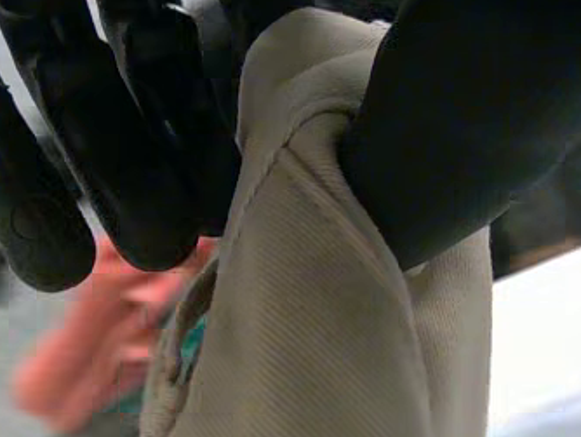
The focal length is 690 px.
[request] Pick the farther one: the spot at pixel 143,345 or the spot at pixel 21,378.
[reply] The spot at pixel 21,378
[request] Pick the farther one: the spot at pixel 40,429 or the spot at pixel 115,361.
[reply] The spot at pixel 40,429
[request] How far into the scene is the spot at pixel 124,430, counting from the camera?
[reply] About 509 mm
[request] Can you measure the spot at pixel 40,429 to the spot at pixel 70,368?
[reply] About 400 mm
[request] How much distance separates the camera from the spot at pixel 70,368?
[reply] About 509 mm
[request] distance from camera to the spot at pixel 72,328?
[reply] About 496 mm
